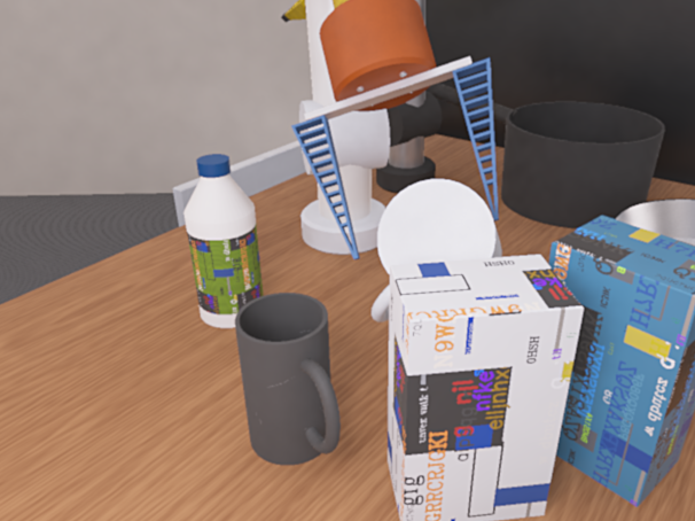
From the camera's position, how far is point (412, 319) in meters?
0.329

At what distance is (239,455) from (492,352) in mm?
228

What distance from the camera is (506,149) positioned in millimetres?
847

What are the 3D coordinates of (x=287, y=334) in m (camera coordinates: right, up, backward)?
(-0.047, -0.057, -0.479)

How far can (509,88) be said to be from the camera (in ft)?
3.602

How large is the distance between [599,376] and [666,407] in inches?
1.75

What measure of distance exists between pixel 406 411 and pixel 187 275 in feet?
1.386

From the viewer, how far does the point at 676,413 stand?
0.398 m

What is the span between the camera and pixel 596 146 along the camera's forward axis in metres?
0.741

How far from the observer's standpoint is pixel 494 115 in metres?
0.887

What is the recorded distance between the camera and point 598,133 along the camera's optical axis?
0.914m

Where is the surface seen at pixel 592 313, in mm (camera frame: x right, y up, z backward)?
(157, -34, -396)

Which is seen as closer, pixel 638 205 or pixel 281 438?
pixel 281 438

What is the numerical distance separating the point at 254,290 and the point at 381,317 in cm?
20.4

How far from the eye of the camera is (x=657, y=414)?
1.258 feet

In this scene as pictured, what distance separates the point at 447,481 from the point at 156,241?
0.533 meters

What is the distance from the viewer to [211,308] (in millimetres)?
612

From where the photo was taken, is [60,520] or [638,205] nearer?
[60,520]

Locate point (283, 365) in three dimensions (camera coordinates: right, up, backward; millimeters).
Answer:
(-43, -71, -416)

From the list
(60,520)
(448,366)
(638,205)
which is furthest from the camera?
(638,205)

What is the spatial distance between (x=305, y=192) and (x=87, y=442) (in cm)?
52.4

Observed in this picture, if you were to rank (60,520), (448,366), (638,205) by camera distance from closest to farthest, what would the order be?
(448,366)
(60,520)
(638,205)
